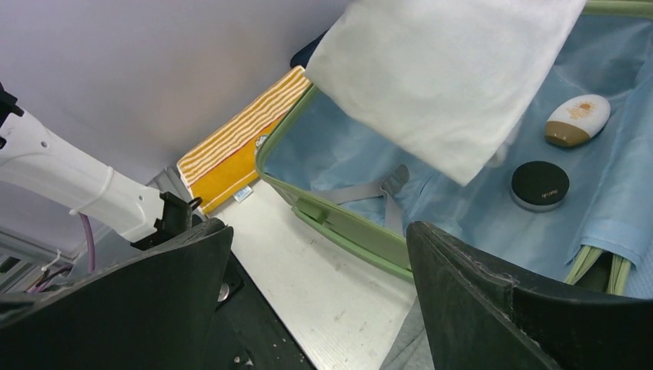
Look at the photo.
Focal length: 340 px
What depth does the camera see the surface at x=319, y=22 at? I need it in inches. About 32.4 inches
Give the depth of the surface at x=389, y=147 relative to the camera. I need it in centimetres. About 54.6 centimetres
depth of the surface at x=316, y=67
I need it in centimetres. About 32.7 centimetres
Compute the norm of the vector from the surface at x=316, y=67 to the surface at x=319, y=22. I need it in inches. About 22.5 inches
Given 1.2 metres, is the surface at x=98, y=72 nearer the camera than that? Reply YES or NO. YES
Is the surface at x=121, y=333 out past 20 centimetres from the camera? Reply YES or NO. NO
